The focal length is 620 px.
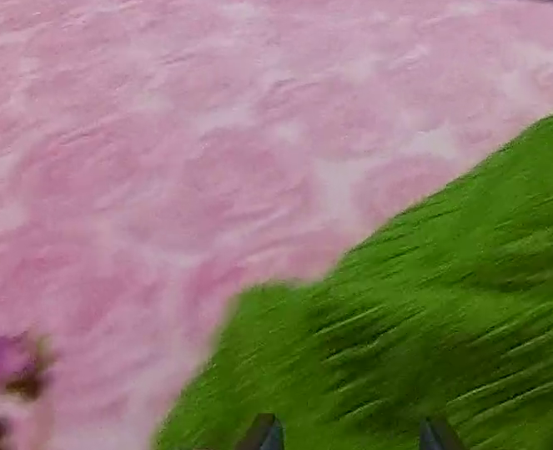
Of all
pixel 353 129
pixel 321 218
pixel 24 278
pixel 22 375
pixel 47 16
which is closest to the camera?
pixel 22 375

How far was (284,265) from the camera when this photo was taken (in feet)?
1.046

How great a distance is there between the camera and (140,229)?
0.343 meters

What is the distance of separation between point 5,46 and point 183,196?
335 millimetres

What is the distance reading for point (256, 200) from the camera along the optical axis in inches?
14.45

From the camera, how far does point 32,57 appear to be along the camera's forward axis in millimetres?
540

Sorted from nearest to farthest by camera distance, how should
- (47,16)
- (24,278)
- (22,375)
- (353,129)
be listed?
(22,375)
(24,278)
(353,129)
(47,16)

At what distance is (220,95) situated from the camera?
0.478 metres

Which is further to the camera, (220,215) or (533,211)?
(220,215)

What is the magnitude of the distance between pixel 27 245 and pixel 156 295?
0.088m

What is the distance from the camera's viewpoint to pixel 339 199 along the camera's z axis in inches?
14.62

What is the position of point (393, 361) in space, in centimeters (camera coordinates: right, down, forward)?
(4.0, 4.8, 21.0)

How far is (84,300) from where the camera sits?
0.969 ft

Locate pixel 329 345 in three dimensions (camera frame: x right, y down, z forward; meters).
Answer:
(0.018, 0.042, 0.214)

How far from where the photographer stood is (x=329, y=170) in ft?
1.309

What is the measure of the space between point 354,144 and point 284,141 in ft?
0.161

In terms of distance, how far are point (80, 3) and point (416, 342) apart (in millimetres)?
592

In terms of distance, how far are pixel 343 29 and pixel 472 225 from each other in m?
0.370

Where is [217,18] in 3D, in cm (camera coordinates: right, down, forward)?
(-6.4, -21.0, 60.9)

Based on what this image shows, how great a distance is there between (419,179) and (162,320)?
0.197 meters

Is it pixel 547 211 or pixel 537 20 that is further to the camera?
pixel 537 20

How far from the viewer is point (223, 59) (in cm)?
53.2

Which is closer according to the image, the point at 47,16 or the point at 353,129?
the point at 353,129
